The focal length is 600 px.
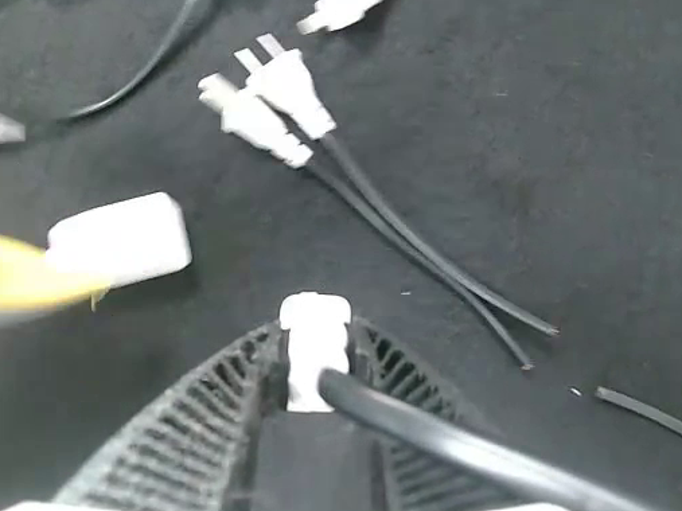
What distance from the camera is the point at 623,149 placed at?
0.259 metres

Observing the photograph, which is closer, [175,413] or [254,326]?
[175,413]

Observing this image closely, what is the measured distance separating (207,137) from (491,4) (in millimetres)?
140

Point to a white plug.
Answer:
[315,365]

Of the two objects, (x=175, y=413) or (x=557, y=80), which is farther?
(x=557, y=80)

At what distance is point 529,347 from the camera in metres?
0.246

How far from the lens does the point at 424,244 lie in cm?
25.2

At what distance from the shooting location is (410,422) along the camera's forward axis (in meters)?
0.093

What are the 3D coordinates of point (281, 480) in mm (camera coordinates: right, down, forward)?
(-23, 88, 240)

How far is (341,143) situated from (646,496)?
0.190 metres

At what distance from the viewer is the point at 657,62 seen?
0.265 metres

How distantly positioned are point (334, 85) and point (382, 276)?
0.286ft

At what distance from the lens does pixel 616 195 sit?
0.838 feet

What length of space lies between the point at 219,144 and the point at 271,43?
0.051m

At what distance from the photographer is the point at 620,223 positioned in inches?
9.98

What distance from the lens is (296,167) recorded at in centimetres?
26.1

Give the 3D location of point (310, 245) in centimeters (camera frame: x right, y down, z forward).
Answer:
(-1.3, -0.4, 25.5)
